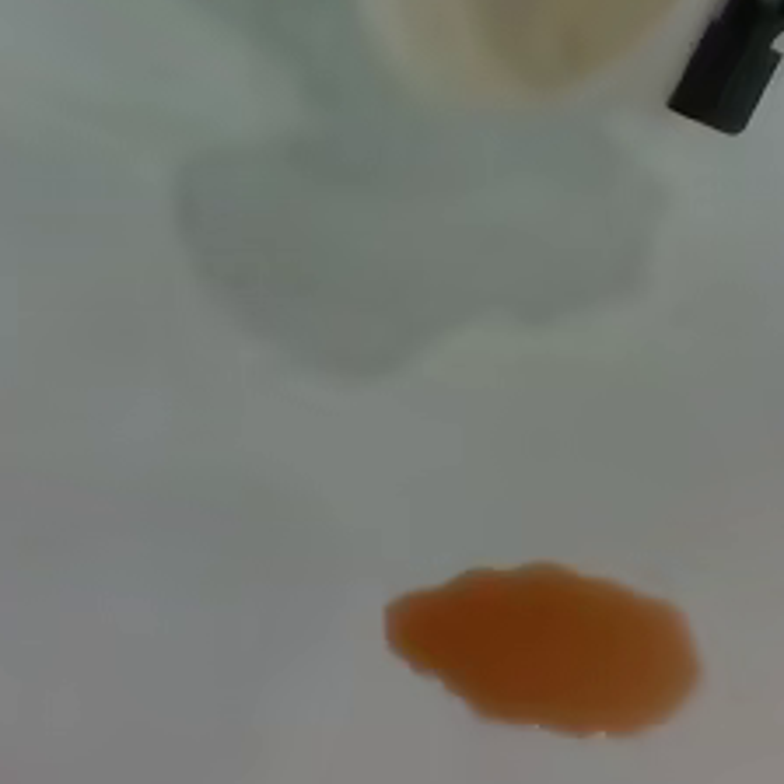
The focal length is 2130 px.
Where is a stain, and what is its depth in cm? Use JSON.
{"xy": [547, 649], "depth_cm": 36.6}
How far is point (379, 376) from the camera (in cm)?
41.0
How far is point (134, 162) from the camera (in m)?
0.449
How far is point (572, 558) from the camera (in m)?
0.382
